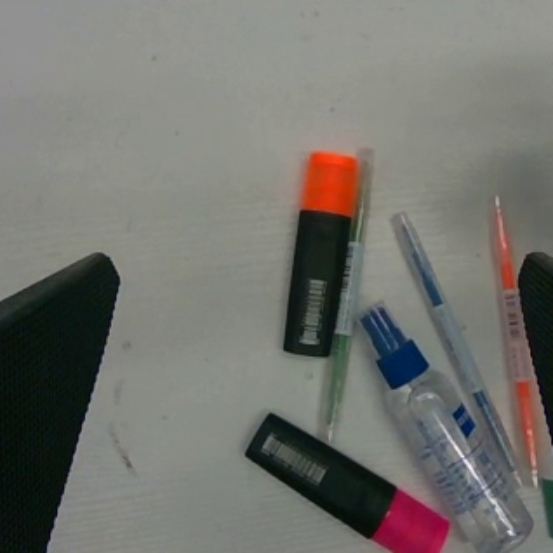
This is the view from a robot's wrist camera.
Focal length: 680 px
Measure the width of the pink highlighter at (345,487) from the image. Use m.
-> 0.026 meters
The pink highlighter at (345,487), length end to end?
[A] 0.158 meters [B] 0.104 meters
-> B
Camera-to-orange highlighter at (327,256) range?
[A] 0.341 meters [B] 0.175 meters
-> A
